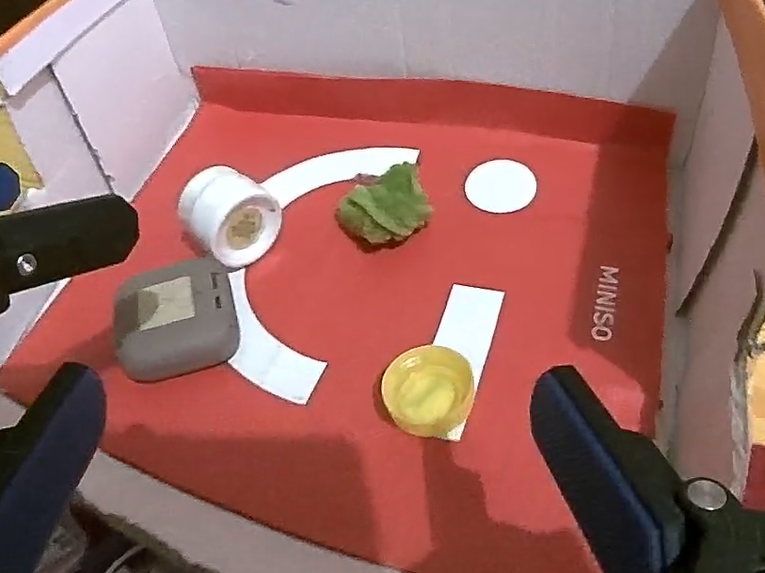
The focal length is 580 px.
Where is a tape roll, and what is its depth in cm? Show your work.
Pixel: (227, 212)
Edges: (192, 177), (266, 251)
Apparent size = √((266 − 192)² + (251 − 177)²) = 105 px
Actual size ≈ 4.5 cm
Distance = focal length × actual size / apparent size = 580 × 4.5 / 105 = 24.9 cm
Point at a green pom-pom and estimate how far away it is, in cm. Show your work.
Pixel: (390, 208)
Edges: (345, 230), (422, 190)
Apparent size = √((422 − 345)² + (230 − 190)²) = 87 px
Actual size ≈ 3.6 cm
Distance = focal length × actual size / apparent size = 580 × 3.6 / 87 = 24.0 cm
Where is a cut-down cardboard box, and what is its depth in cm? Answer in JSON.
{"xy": [613, 59], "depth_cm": 21.8}
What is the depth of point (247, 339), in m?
0.220
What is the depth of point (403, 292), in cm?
22.4
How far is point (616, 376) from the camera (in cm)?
17.4
